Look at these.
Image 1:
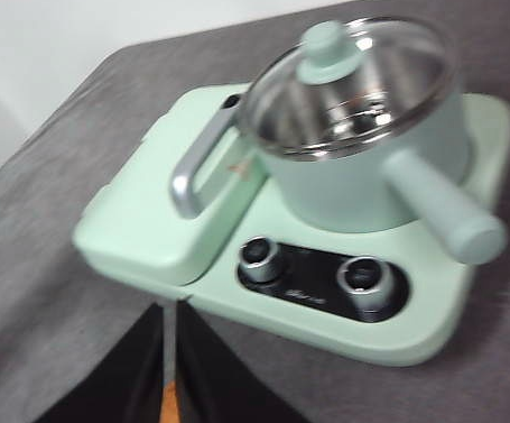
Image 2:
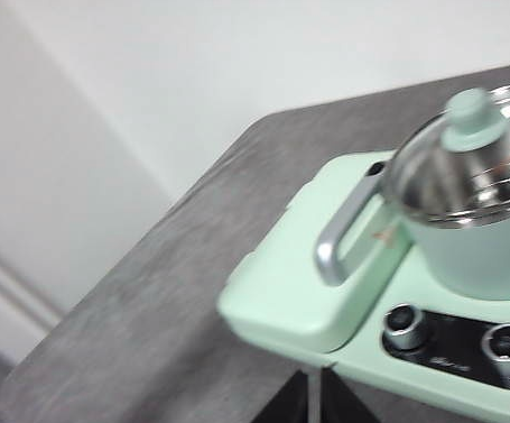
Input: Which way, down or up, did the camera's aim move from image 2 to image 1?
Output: down
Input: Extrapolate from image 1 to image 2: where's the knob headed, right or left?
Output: right
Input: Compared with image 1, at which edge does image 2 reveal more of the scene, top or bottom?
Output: top
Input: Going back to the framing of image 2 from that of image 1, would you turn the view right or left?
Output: left
